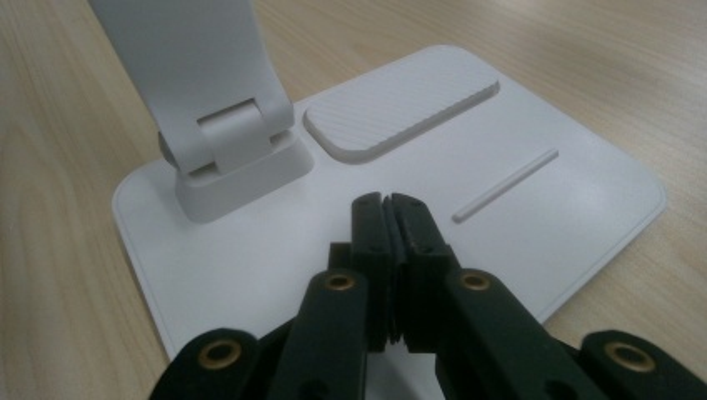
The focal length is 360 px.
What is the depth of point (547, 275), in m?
0.109
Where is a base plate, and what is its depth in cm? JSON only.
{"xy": [561, 195], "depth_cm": 12.6}
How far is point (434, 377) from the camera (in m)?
0.089
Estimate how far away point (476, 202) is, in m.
0.123
